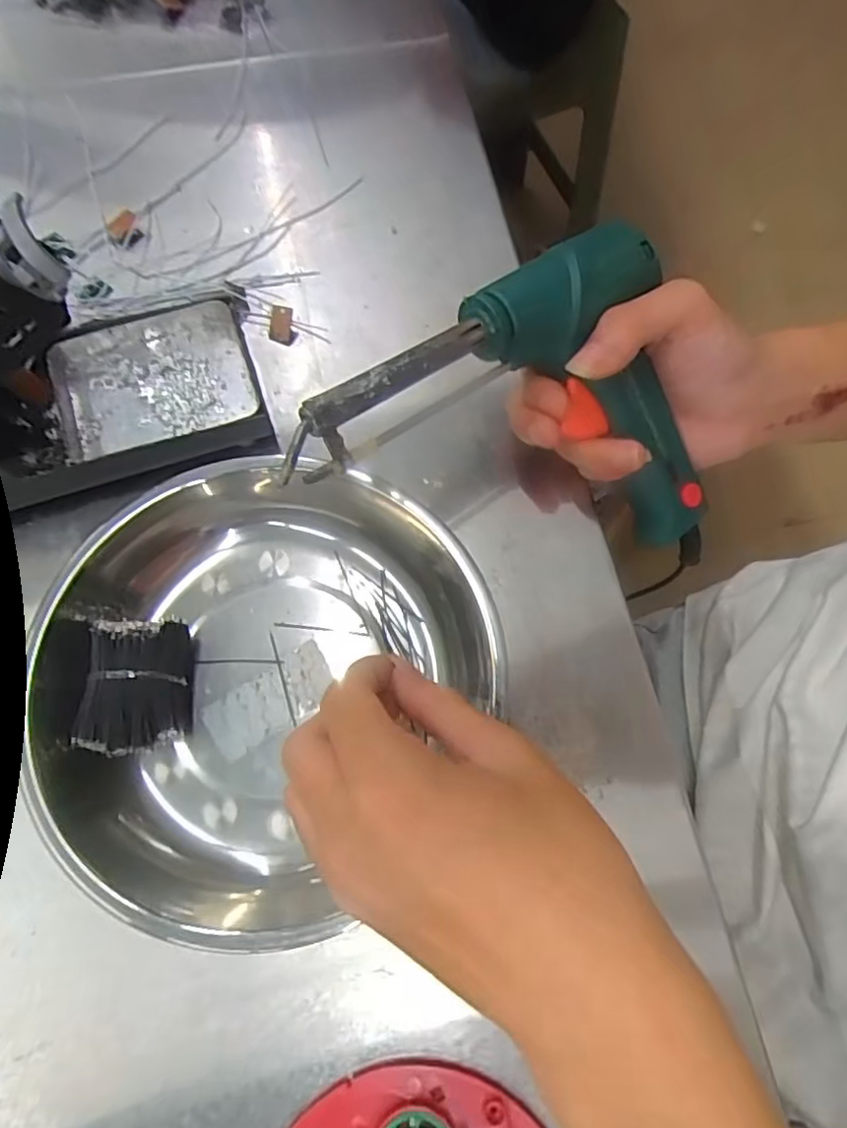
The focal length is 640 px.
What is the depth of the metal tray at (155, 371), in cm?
32.3
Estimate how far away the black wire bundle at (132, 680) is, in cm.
27.3
